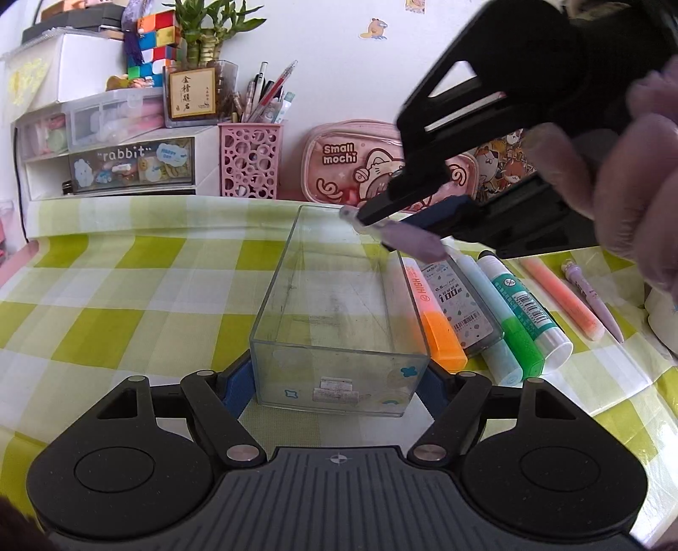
Am I right that the spot at (190, 172) is closer to the camera than the spot at (169, 304), or not? Answer yes or no. -> No.
From the camera's point of view, which is nearer: the spot at (273, 428) or the spot at (540, 361)? Tell me briefly. -> Going with the spot at (273, 428).
What depth would a depth sensor at the camera report for the spot at (356, 182)? Answer in a sentence. -> It's 34.7 centimetres away.
depth check: the spot at (490, 37) beyond the spot at (196, 213)? Answer yes or no. -> No.
